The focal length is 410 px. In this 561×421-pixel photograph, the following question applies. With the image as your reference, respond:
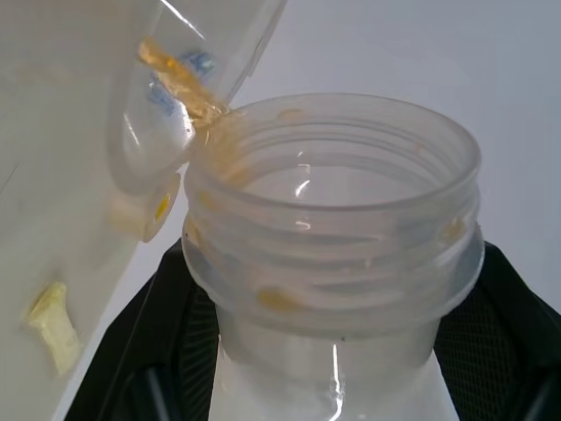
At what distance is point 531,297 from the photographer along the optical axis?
6.8 cm

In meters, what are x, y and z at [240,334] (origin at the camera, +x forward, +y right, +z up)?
(0.073, -0.007, -0.022)

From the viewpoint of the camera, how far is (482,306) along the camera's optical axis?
70 millimetres

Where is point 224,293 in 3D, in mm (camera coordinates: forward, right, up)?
(68, -9, -14)

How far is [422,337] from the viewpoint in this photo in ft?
0.259

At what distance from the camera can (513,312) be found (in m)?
0.066

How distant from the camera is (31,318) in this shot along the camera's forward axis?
395 millimetres

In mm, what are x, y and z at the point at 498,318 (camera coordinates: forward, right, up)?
(66, 35, -18)

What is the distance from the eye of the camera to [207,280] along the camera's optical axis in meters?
0.069

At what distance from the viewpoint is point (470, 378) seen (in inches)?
2.85

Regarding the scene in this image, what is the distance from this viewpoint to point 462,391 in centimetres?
7.5

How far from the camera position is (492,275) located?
0.232 ft
